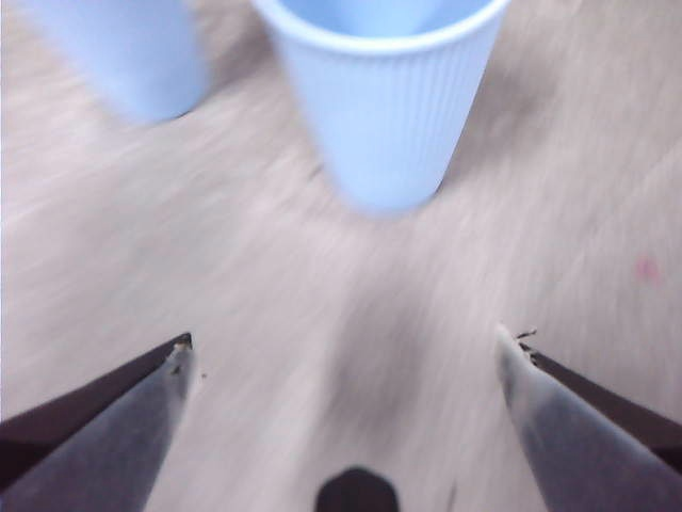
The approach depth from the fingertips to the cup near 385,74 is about 36 mm.
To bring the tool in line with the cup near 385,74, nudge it right.
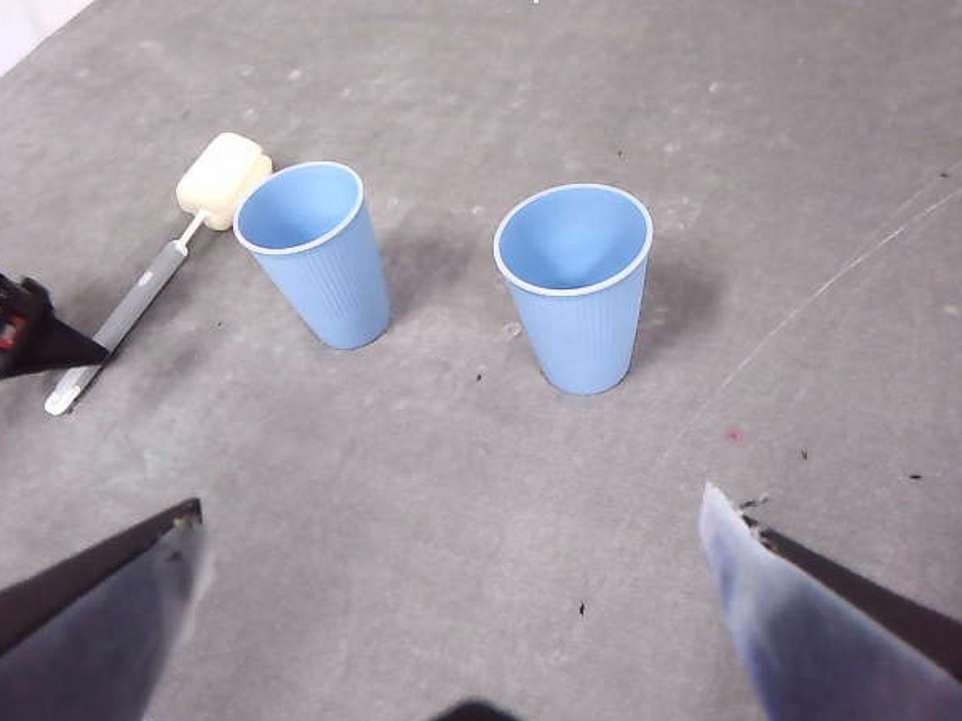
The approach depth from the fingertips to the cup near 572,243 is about 305 mm.
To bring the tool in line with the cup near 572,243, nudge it right.
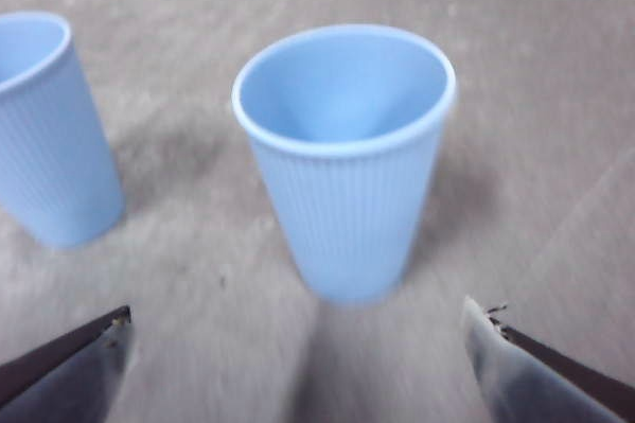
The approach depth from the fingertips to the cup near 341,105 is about 115 mm.
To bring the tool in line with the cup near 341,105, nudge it right.
